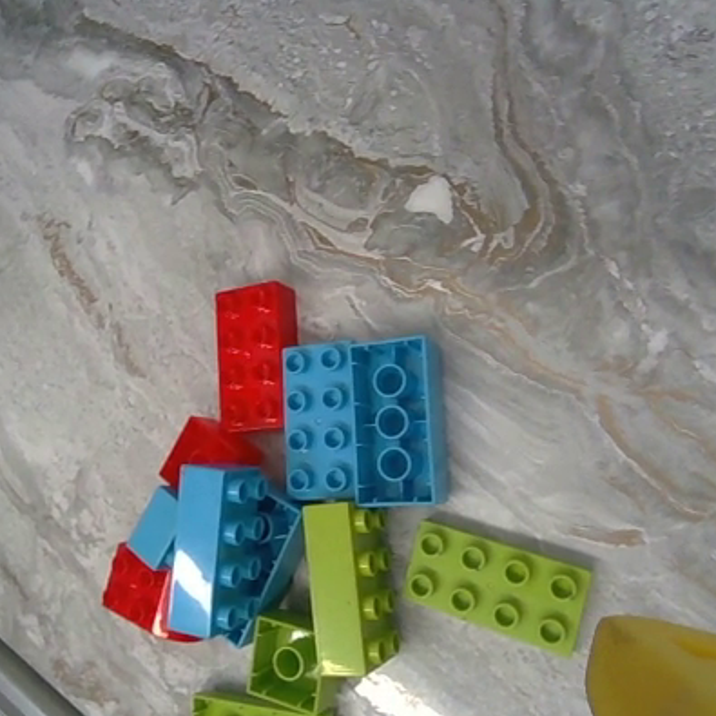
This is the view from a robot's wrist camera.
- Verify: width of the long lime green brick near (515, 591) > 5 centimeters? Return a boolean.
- False
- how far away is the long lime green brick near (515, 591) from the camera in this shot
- Looks like 25.6 centimeters.
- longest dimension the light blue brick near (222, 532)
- I make the light blue brick near (222, 532) about 6.2 centimeters.
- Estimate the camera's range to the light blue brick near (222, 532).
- The camera is 26.5 centimeters from the light blue brick near (222, 532).
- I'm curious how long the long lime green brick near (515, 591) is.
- Best guess, 6.3 centimeters.
